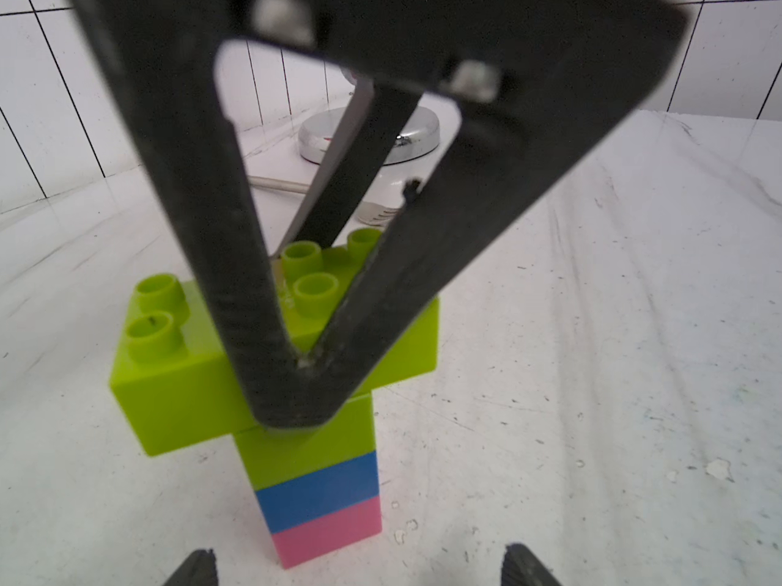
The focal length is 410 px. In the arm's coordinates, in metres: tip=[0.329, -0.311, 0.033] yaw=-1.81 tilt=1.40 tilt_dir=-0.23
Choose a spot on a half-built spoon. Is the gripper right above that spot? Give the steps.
Half-built spoon: at (317, 487)
Spot straight below the gripper: (350, 562)
Offset right in the image: about -0.007 m
Offset up in the image: about 0.013 m
Image right, in the arm's axes = (cos(yaw), sin(yaw)) = (cos(-1.81), sin(-1.81)) = (-0.237, -0.972)
Image up, in the arm's axes = (-sin(yaw), cos(yaw)) = (0.972, -0.237)
Move = offset right * image right + offset up * image up = -0.007 * (-0.237, -0.972) + 0.013 * (0.972, -0.237) = (0.014, 0.004) m
Target = tip + move = (0.329, -0.311) + (0.014, 0.004) = (0.343, -0.307) m
Distance to move = sqrt(0.014^2 + 0.004^2) = 0.015 m
Lined up (within 0.02 m)? 0.015 < 0.02, so yes
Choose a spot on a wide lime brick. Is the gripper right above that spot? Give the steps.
Wide lime brick: at (181, 380)
Spot straight below the gripper: (350, 562)
Offset right in the image: about -0.024 m
Offset up in the image: about 0.005 m
Image right, in the arm's axes = (cos(yaw), sin(yaw)) = (cos(-1.81), sin(-1.81)) = (-0.237, -0.972)
Image up, in the arm's axes = (-sin(yaw), cos(yaw)) = (0.972, -0.237)
Move = offset right * image right + offset up * image up = -0.024 * (-0.237, -0.972) + 0.005 * (0.972, -0.237) = (0.011, 0.022) m
Target = tip + move = (0.329, -0.311) + (0.011, 0.022) = (0.340, -0.289) m
Distance to move = sqrt(0.011^2 + 0.022^2) = 0.025 m
Lined up (within 0.02 m)? 0.025 >= 0.02, so no
